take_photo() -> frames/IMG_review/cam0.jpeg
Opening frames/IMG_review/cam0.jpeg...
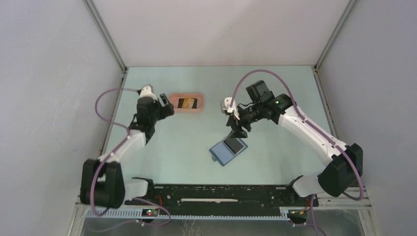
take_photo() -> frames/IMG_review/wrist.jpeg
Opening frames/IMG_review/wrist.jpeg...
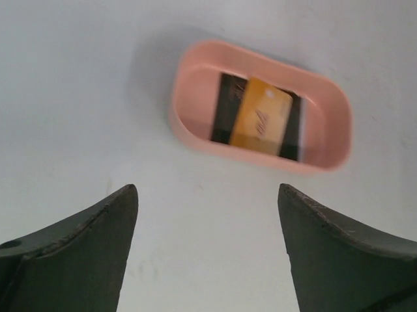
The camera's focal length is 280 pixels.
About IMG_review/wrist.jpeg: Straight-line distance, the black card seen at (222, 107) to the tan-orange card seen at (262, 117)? 4.4cm.
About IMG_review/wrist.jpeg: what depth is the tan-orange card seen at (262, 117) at 29.8cm.
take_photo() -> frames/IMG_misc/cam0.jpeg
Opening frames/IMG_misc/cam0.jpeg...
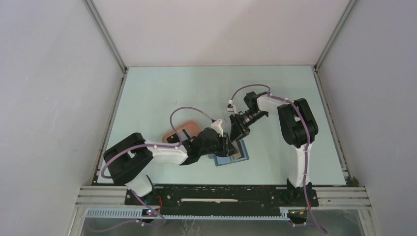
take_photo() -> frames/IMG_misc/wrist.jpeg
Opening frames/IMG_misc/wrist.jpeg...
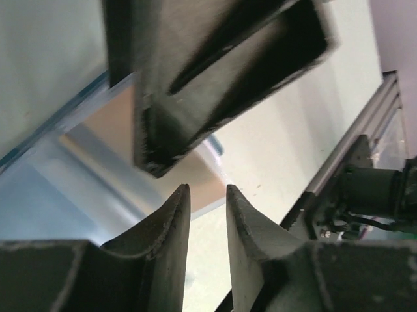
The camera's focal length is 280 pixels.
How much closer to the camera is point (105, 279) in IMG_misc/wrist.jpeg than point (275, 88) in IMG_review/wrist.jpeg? 27.2cm.
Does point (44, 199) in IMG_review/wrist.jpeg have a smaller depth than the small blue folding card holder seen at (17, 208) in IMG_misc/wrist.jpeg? No.
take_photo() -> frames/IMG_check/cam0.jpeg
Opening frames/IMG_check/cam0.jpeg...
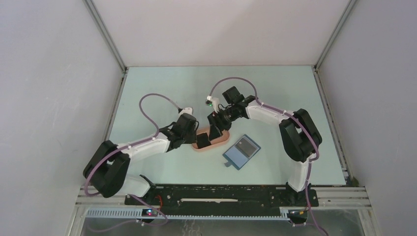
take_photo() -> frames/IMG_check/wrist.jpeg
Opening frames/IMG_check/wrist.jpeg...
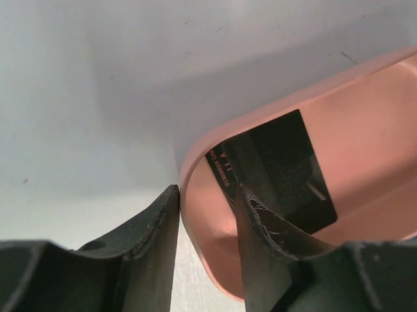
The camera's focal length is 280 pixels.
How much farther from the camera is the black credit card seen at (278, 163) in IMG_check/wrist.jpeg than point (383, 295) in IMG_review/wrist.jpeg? 11.9cm.
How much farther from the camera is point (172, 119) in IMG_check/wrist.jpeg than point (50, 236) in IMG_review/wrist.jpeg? 8.9cm.
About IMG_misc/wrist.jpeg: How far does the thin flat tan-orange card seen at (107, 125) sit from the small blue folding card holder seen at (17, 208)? 6.0cm.
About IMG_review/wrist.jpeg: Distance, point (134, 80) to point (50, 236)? 21.5cm.
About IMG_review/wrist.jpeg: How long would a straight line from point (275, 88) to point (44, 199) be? 25.1cm.
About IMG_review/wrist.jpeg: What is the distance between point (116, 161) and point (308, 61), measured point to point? 25.6cm.
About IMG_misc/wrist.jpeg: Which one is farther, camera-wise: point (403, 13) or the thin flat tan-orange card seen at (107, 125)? Point (403, 13).
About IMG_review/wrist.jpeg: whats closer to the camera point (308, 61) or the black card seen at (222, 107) The black card seen at (222, 107).
